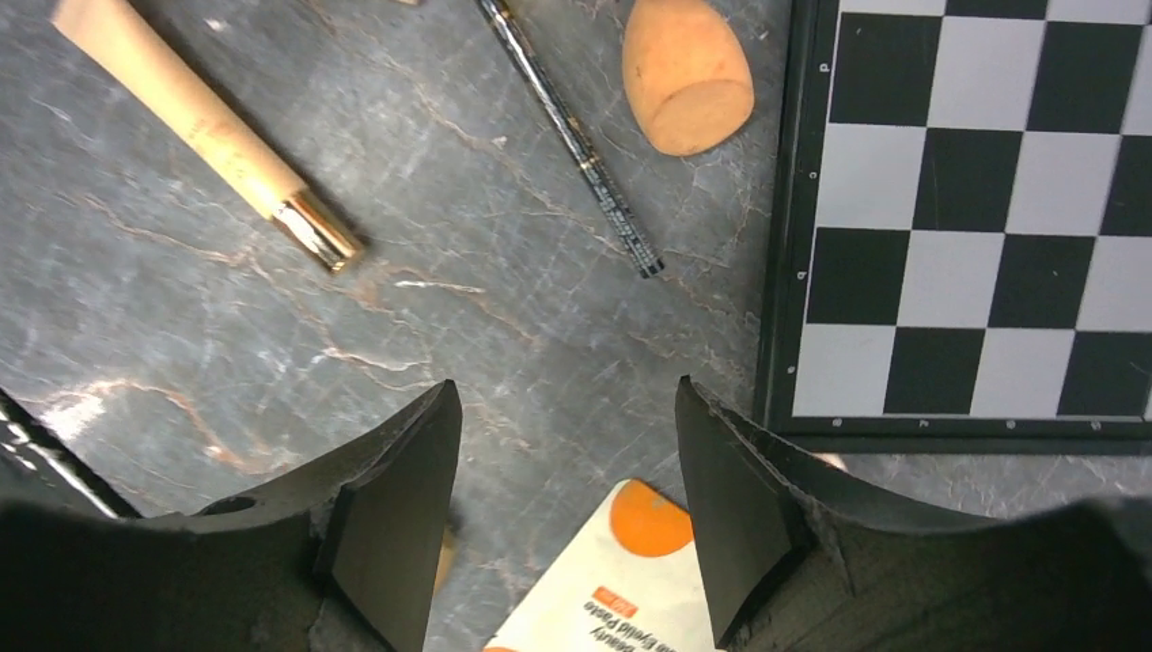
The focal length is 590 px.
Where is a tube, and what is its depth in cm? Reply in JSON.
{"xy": [141, 60], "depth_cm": 19.4}
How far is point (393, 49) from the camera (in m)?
0.21
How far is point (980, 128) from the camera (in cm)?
20.4
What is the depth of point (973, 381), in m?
0.22
